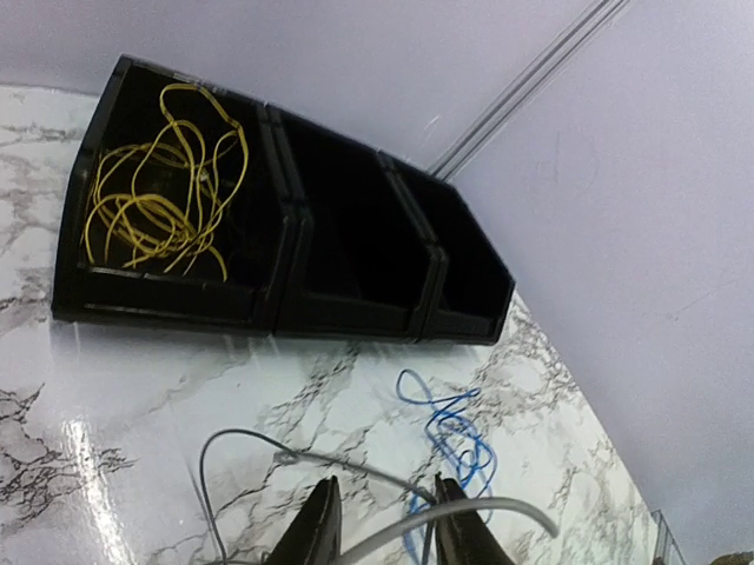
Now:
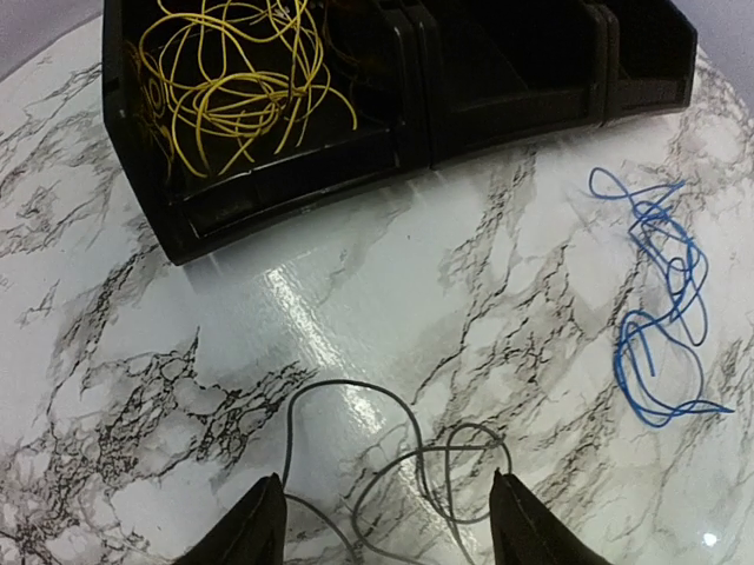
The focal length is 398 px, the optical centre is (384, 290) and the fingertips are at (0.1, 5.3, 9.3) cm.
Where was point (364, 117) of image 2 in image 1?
[232, 281]
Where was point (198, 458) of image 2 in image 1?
out of view
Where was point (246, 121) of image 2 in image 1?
[146, 244]
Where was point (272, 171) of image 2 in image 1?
[158, 284]
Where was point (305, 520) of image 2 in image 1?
out of view
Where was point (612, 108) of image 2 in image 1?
[428, 330]
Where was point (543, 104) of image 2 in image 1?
[372, 312]
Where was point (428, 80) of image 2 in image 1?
[293, 263]
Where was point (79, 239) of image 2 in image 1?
out of view
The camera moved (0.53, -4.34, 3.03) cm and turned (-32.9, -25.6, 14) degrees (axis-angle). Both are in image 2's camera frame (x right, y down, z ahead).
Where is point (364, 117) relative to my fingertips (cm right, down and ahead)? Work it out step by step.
In image 1: (232, 281)
Lens distortion: too large to triangulate
Depth ≈ 19.7 cm
Right of the camera ≈ -1.1 cm
Down from the camera ≈ -9.2 cm
From the fingertips = (right, down, depth) - fingertips = (-1.1, -9.2, 19.7) - (0.1, 5.3, 9.3) = (-1.2, -14.5, 10.4) cm
Would closing now pinch that exact spot? no
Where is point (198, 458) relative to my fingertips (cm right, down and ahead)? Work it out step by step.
In image 1: out of view, so can't triangulate
Depth ≈ 15.6 cm
Right of the camera ≈ -8.4 cm
Down from the camera ≈ 7.6 cm
From the fingertips = (right, down, depth) - fingertips = (-8.4, 7.6, 15.6) - (0.1, 5.3, 9.3) = (-8.5, 2.3, 6.3) cm
Would closing now pinch that exact spot? no
